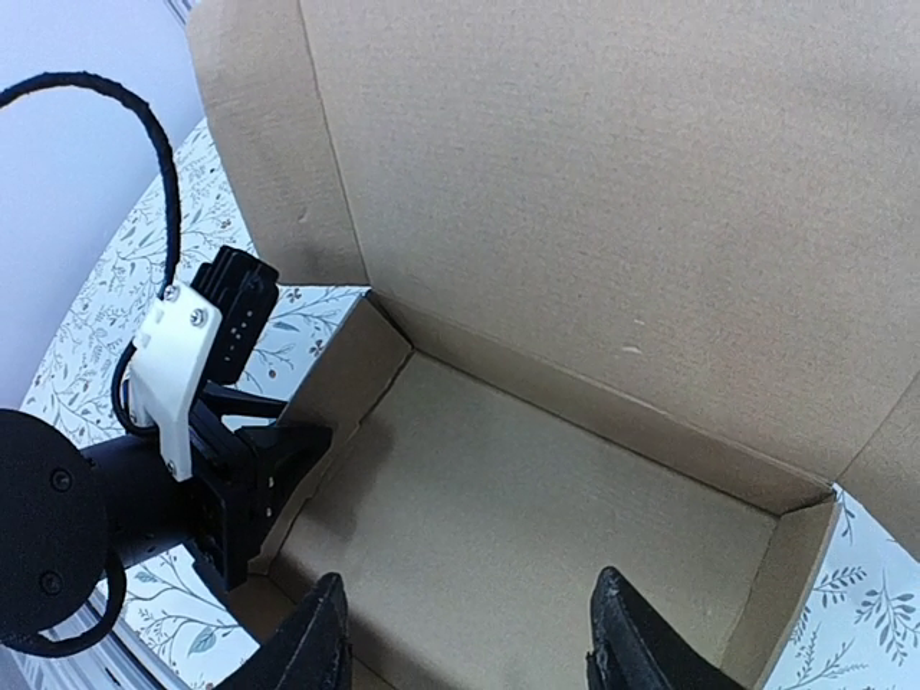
Suppose a check flags an error unless the lid sits left of the gripper from the camera's view. Would the check pass?

no

Scanning the camera image from right to left, does the lid show up earlier than the gripper?

yes

